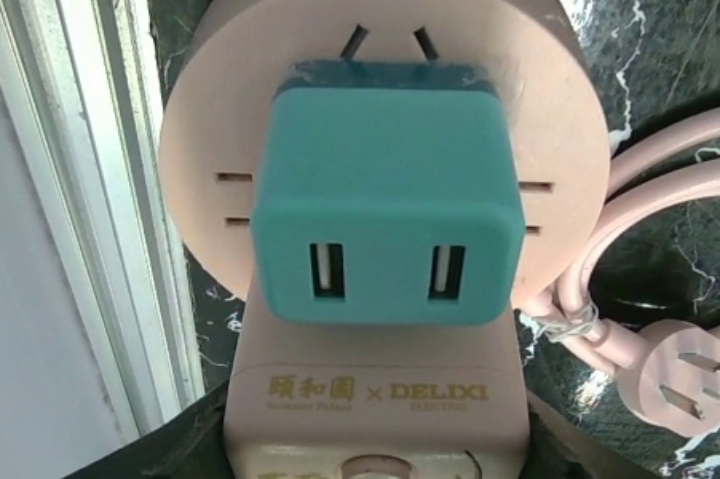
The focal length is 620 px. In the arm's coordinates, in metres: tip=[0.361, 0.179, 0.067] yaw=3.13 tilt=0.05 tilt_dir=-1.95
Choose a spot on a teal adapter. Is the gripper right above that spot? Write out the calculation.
Teal adapter: pixel (388, 216)
Going straight down, the gripper lands at: (380, 394)
Gap right in the image ≈ 0.001 m
Gap up in the image ≈ 0.065 m
Image right, in the arm's axes = (cos(yaw), sin(yaw)) = (cos(3.13), sin(3.13)) = (-1.000, 0.012)
Image up, in the arm's axes = (-sin(yaw), cos(yaw)) = (-0.012, -1.000)
Move = gap right × image right + gap up × image up = 0.001 × (-1.000, 0.012) + 0.065 × (-0.012, -1.000) = (-0.002, -0.065) m
Goal = tip + move = (0.361, 0.179) + (-0.002, -0.065) = (0.359, 0.114) m
Length of the move = √((-0.002)² + (-0.065)²) = 0.065 m
Lined up (within 0.02 m)? 0.065 ≥ 0.02, so no
